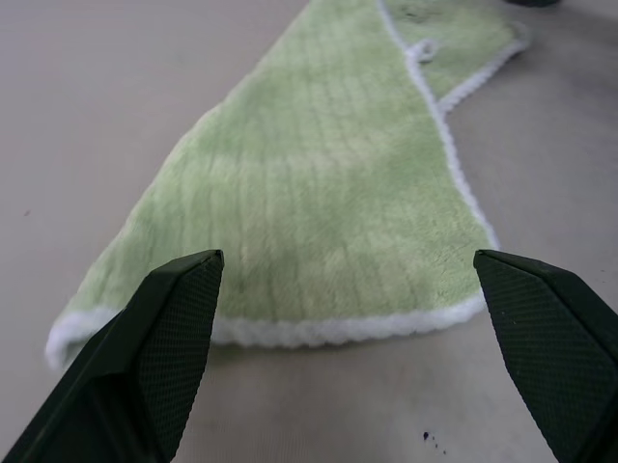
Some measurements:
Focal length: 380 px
<question>Pick the nearer of pixel (452, 248) and pixel (503, 325).</question>
<answer>That would be pixel (503, 325).</answer>
<question>Pick the nearer of pixel (356, 261) and pixel (481, 270).</question>
<answer>That would be pixel (481, 270).</answer>
<question>Pick the nearer of pixel (212, 150) and pixel (144, 353).</question>
<answer>That would be pixel (144, 353).</answer>
<question>For this image, determine the depth of the towel near (338, 202). I need it in inches.</question>
<answer>The towel near (338, 202) sits about 6.6 in away.</answer>
